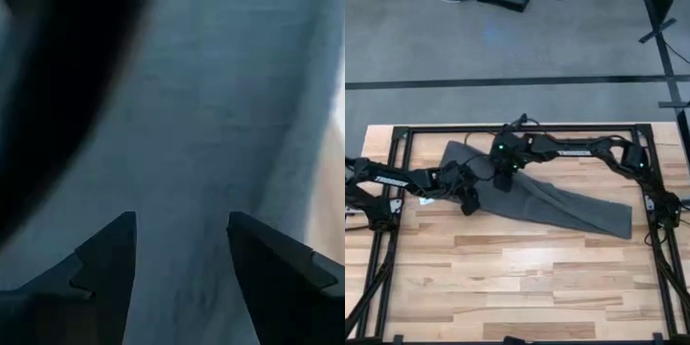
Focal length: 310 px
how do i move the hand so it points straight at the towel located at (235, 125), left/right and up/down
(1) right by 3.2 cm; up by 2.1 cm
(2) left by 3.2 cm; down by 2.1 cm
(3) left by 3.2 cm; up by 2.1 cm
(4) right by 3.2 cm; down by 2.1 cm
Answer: (1)
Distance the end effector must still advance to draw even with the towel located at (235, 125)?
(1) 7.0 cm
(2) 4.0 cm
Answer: (1)
